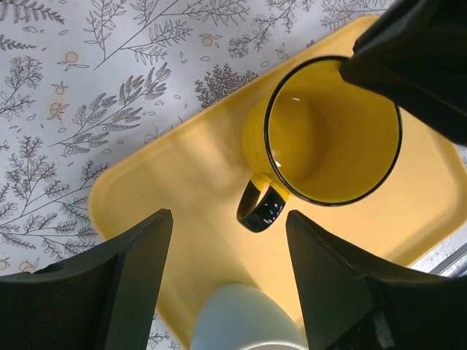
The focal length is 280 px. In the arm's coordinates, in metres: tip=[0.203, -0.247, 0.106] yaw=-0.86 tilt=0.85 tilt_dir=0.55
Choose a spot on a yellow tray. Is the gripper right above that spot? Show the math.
Yellow tray: pixel (192, 173)
Spot straight below the gripper: (210, 196)
Gap right in the picture ≈ -0.015 m
Gap up in the picture ≈ 0.019 m
Picture right, in the arm's axes = (cos(yaw), sin(yaw)) = (cos(-0.86), sin(-0.86)) = (0.652, -0.758)
Picture up, in the arm's axes = (-sin(yaw), cos(yaw)) = (0.758, 0.652)
Move = gap right × picture right + gap up × picture up = -0.015 × (0.652, -0.758) + 0.019 × (0.758, 0.652) = (0.005, 0.024) m
Target = tip + move = (0.203, -0.247) + (0.005, 0.024) = (0.208, -0.223) m
Distance to move = √(0.005² + 0.024²) = 0.025 m
Lined up (within 0.02 m)? 0.025 ≥ 0.02, so no
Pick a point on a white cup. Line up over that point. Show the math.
White cup: pixel (238, 319)
Spot straight below the gripper: (210, 196)
Gap right in the picture ≈ 0.009 m
Gap up in the picture ≈ -0.067 m
Picture right, in the arm's axes = (cos(yaw), sin(yaw)) = (cos(-0.86), sin(-0.86)) = (0.652, -0.758)
Picture up, in the arm's axes = (-sin(yaw), cos(yaw)) = (0.758, 0.652)
Move = gap right × picture right + gap up × picture up = 0.009 × (0.652, -0.758) + (-0.067) × (0.758, 0.652) = (-0.045, -0.051) m
Target = tip + move = (0.203, -0.247) + (-0.045, -0.051) = (0.158, -0.298) m
Distance to move = √((-0.045)² + (-0.051)²) = 0.068 m
Lined up to begin with (within 0.02 m)? 0.068 ≥ 0.02, so no
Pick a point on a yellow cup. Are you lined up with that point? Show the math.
Yellow cup: pixel (322, 138)
Spot straight below the gripper: (210, 196)
Gap right in the picture ≈ 0.096 m
Gap up in the picture ≈ 0.050 m
Picture right, in the arm's axes = (cos(yaw), sin(yaw)) = (cos(-0.86), sin(-0.86)) = (0.652, -0.758)
Picture up, in the arm's axes = (-sin(yaw), cos(yaw)) = (0.758, 0.652)
Move = gap right × picture right + gap up × picture up = 0.096 × (0.652, -0.758) + 0.050 × (0.758, 0.652) = (0.100, -0.040) m
Target = tip + move = (0.203, -0.247) + (0.100, -0.040) = (0.303, -0.287) m
Distance to move = √(0.100² + (-0.040)²) = 0.108 m
Lined up (within 0.02 m)? 0.108 ≥ 0.02, so no
